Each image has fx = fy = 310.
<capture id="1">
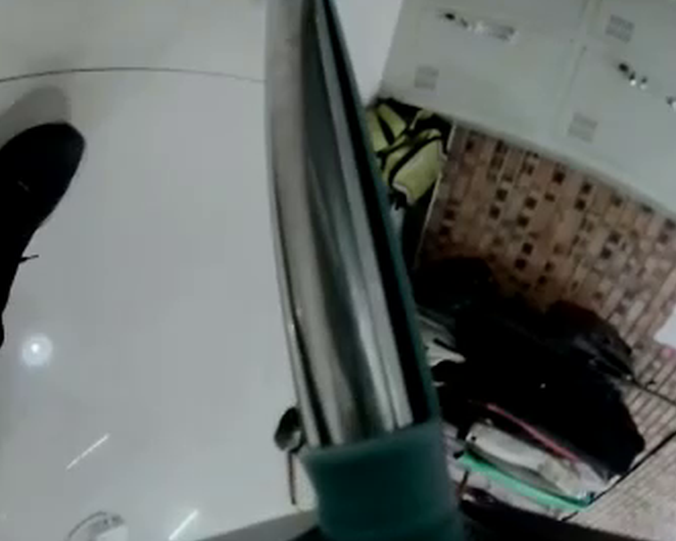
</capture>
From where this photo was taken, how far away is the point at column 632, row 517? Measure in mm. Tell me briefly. The depth is 842mm.
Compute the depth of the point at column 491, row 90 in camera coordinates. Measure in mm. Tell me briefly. 744mm from the camera.
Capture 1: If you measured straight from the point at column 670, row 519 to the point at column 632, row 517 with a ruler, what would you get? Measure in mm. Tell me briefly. Just about 258mm.
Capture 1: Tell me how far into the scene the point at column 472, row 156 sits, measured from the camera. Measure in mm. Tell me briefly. I'd estimate 1158mm.
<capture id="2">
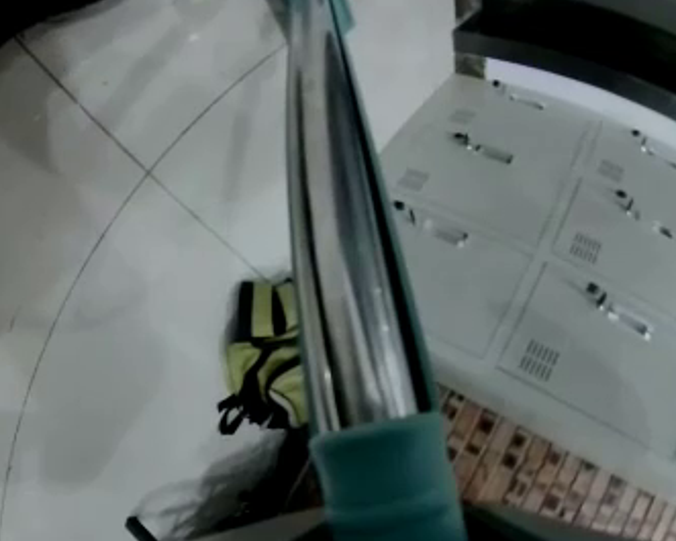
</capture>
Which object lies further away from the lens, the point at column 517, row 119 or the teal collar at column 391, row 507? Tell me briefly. Looks like the point at column 517, row 119.
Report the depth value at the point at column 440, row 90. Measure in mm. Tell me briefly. That's 943mm.
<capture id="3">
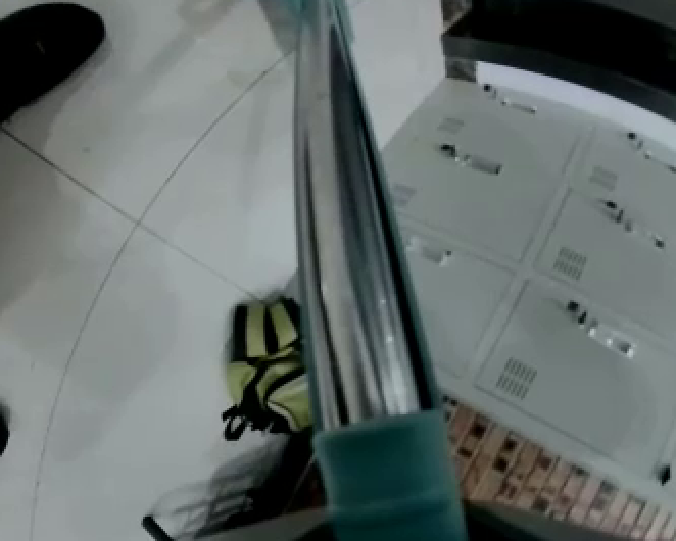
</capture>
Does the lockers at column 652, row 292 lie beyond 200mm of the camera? Yes.
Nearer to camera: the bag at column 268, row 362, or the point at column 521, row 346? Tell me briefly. It's the point at column 521, row 346.
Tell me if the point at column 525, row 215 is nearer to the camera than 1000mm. Yes.
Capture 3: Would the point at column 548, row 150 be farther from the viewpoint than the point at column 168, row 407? Yes.
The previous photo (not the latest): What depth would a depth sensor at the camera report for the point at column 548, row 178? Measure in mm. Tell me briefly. About 663mm from the camera.
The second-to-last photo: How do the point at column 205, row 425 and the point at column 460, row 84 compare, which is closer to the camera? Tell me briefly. Looks like the point at column 205, row 425.
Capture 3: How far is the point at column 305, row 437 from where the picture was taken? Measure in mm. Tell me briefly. Depth: 944mm.
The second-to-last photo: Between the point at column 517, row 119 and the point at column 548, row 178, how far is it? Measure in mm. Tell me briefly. About 247mm, straight-line.
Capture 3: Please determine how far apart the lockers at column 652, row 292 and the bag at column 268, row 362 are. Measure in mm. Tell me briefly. 852mm or so.
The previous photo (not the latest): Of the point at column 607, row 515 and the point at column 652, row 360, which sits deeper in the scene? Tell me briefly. The point at column 607, row 515, I'd say.
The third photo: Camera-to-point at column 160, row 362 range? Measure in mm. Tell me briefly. Depth: 553mm.
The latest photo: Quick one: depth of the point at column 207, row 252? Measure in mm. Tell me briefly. Around 580mm.
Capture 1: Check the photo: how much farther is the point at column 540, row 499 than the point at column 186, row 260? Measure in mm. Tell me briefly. It's 197mm deeper.
